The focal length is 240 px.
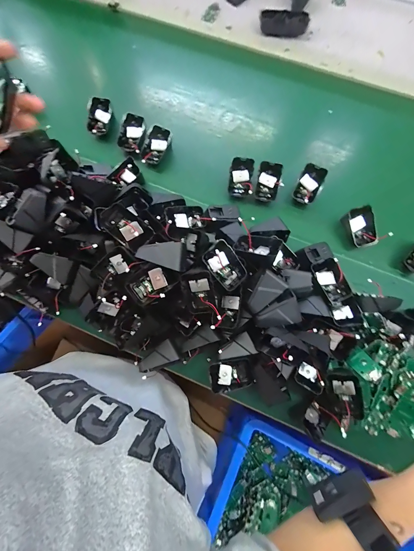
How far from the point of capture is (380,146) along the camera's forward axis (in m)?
0.593

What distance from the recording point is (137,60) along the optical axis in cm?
58.6

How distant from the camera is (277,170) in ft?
1.476

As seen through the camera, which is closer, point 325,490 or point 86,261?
point 325,490

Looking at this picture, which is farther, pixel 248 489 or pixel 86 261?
pixel 248 489

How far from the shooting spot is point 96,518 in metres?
0.170

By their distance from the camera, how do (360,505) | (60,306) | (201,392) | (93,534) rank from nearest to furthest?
1. (93,534)
2. (360,505)
3. (60,306)
4. (201,392)

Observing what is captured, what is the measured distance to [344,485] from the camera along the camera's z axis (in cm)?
27.9

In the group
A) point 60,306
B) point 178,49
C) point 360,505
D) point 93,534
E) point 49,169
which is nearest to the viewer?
point 93,534

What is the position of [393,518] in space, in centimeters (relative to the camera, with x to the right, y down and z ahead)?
(20.5, 26.7, 26.5)

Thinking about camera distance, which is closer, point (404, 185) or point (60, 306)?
point (60, 306)

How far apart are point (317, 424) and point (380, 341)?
0.157 metres

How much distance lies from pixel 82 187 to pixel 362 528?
57.0cm

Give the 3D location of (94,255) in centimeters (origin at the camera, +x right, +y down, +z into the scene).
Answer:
(-17.5, -3.1, 37.5)

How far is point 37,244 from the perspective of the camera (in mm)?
384

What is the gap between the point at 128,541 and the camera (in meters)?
0.167

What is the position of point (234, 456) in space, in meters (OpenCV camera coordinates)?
(0.054, 0.358, 0.478)

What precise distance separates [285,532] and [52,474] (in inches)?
12.26

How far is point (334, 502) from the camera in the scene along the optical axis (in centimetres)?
27.5

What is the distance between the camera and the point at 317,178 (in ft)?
1.471

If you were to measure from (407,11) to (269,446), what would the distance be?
1108 millimetres

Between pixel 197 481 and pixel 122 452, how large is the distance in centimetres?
28.4

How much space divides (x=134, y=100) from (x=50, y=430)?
0.753 m
